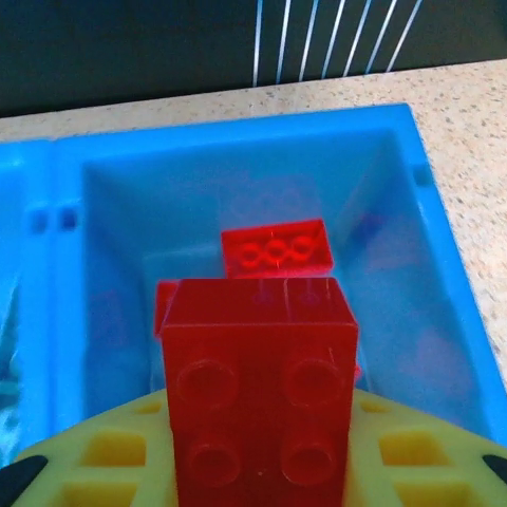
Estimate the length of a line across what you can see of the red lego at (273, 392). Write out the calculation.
Actual size ≈ 2.7 cm
Opposite edges: (167, 392), (352, 392)
Size in pixels = 352 - 167 = 185 px
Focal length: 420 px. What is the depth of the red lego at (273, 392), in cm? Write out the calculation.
Distance = focal length × actual size / size in pixels = 420 × 2.7 / 185 = 6.1 cm
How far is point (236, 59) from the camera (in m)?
0.300
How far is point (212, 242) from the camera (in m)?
0.262
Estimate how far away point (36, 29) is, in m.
0.250
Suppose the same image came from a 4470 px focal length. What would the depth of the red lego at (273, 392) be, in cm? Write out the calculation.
Distance = focal length × actual size / size in pixels = 4470 × 2.7 / 185 = 65.2 cm
